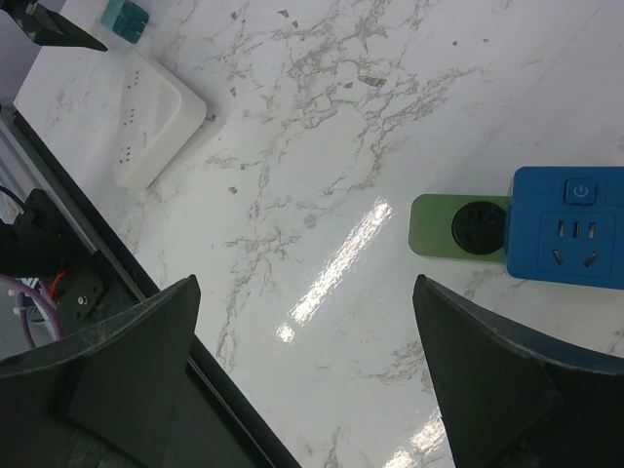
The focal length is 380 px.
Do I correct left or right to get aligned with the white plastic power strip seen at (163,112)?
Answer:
Left
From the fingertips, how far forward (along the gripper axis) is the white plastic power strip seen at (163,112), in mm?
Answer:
252 millimeters
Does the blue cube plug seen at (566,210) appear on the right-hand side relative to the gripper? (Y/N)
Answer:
Y
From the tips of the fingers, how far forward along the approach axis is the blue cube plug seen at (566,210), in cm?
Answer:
4.9 centimeters
